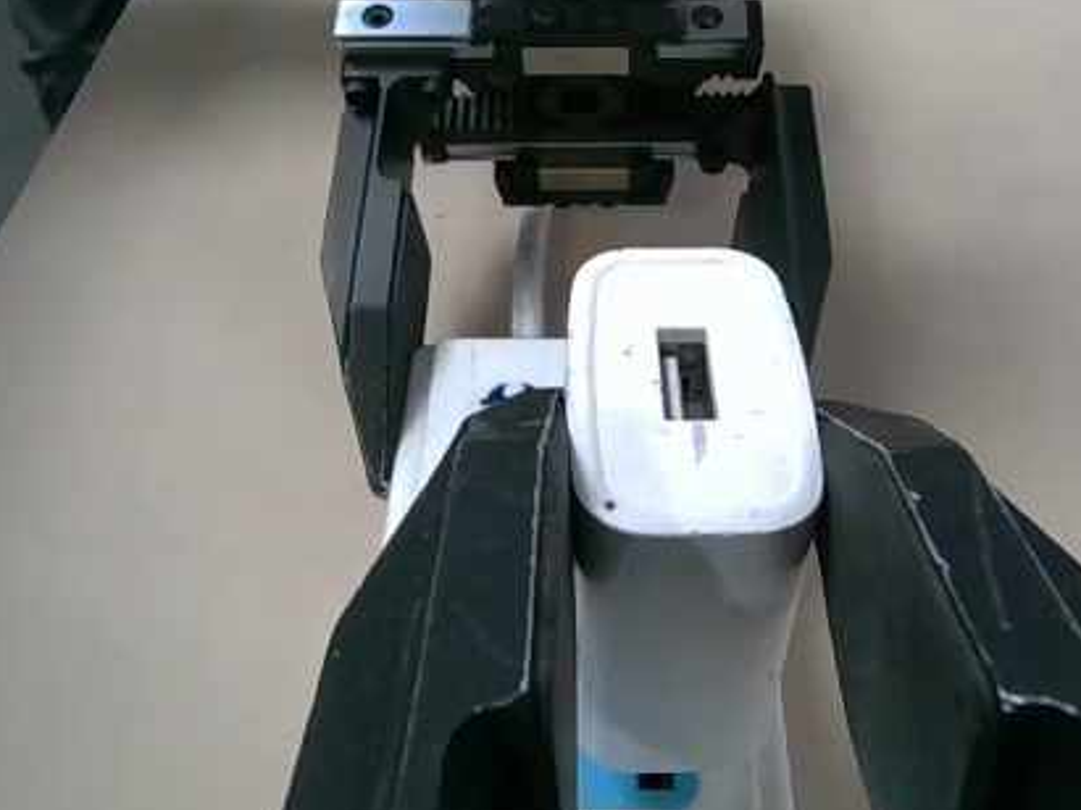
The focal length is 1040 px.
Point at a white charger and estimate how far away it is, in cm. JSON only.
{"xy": [693, 401], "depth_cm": 9.8}
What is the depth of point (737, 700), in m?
0.11
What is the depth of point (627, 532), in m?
0.09
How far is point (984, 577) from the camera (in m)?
0.07
